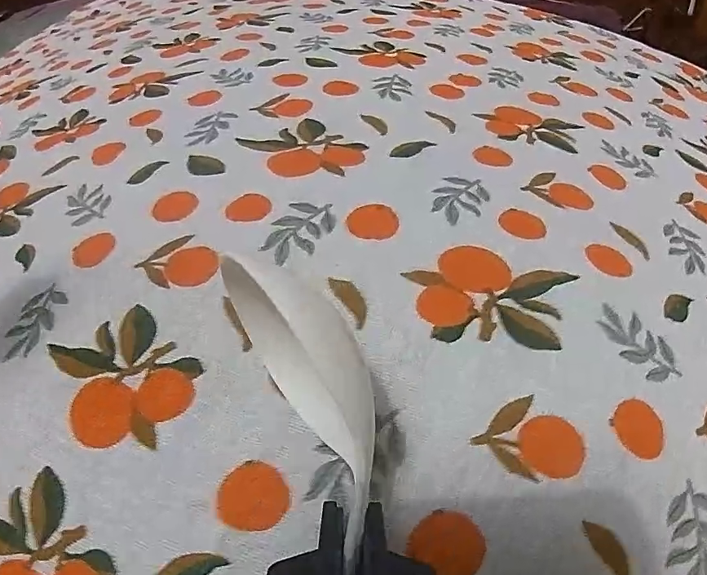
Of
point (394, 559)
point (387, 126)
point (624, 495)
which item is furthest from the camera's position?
point (387, 126)

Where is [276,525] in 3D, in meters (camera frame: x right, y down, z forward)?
(-0.021, 0.062, 0.120)

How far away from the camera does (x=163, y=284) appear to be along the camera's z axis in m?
0.18

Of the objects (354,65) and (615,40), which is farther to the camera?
(615,40)

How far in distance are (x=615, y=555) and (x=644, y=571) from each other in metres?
0.01

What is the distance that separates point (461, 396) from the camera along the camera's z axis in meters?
0.15

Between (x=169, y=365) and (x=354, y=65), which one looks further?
(x=354, y=65)

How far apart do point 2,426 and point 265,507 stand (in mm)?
102

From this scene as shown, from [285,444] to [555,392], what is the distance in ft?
0.28

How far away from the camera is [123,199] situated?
21.9 centimetres

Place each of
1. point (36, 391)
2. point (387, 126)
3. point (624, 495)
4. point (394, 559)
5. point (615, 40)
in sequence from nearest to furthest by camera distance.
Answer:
point (394, 559)
point (624, 495)
point (36, 391)
point (387, 126)
point (615, 40)

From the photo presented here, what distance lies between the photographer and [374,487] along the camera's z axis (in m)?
0.13

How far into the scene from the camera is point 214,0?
47.2 cm

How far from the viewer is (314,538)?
118mm

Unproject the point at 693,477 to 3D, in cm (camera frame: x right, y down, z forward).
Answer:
(11.0, 5.4, 12.6)

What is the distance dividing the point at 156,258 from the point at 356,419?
0.367 feet

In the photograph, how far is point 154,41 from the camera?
38.5 cm

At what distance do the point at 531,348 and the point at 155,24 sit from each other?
47.2 centimetres

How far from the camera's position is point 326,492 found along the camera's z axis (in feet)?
0.42

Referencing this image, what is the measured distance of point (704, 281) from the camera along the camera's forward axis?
0.608ft

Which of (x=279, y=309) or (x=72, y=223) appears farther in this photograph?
(x=72, y=223)

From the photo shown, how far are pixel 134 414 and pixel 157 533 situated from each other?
4.0 cm

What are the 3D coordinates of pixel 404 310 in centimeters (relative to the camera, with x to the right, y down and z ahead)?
(1.7, 0.8, 17.0)
